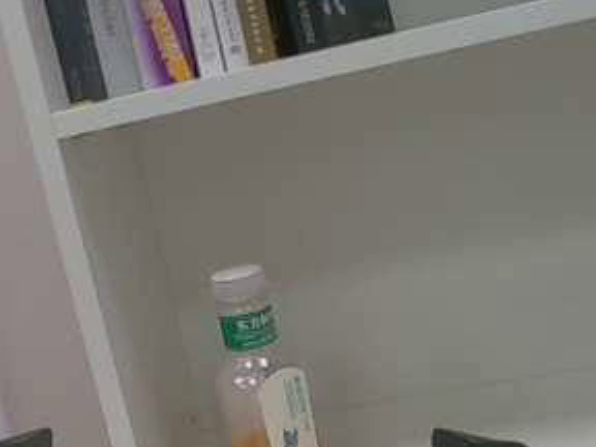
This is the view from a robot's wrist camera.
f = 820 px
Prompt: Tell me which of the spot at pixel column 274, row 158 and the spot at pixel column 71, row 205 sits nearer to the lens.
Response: the spot at pixel column 71, row 205

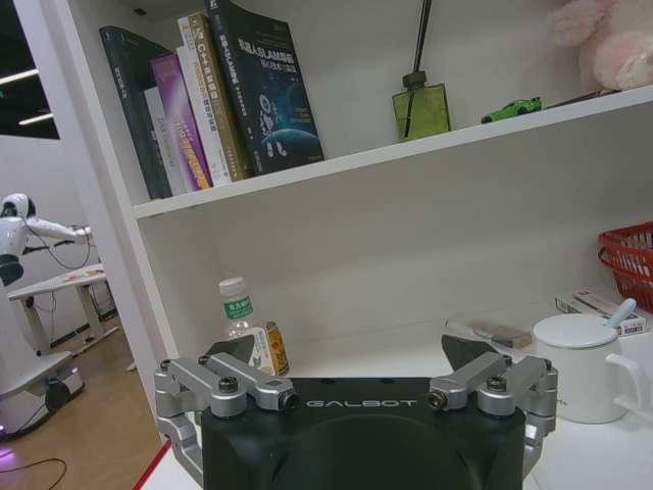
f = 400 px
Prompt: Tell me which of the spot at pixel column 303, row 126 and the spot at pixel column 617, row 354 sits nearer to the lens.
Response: the spot at pixel column 617, row 354

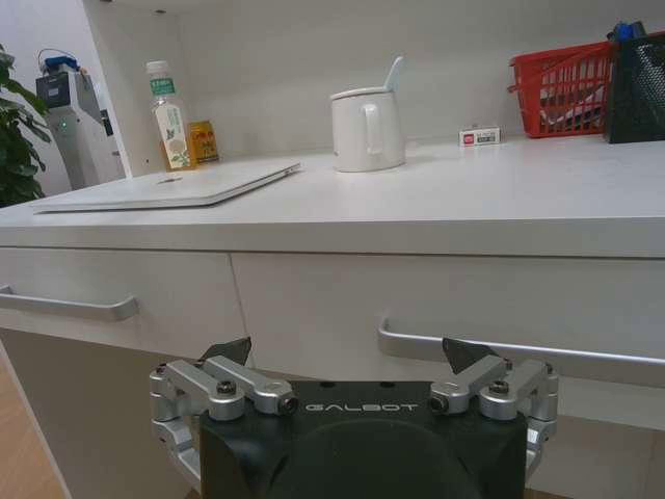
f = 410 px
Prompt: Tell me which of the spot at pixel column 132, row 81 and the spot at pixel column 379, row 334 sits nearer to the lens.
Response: the spot at pixel column 379, row 334

